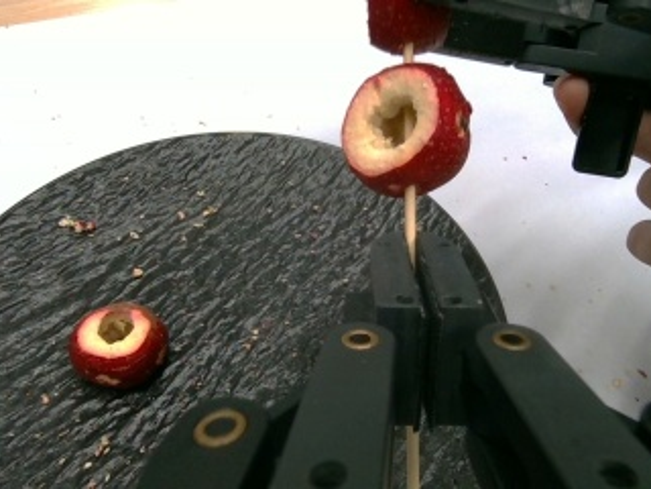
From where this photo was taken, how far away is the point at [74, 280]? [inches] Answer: The camera is 7.1 in from the point at [74, 280].
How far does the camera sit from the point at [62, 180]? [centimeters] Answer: Around 20.3 cm.
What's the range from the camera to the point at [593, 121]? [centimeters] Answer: That's 13.5 cm.
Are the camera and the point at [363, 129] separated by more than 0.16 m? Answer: No.
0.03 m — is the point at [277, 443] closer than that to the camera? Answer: No.
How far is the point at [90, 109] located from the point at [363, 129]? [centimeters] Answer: My estimate is 24.1 cm.
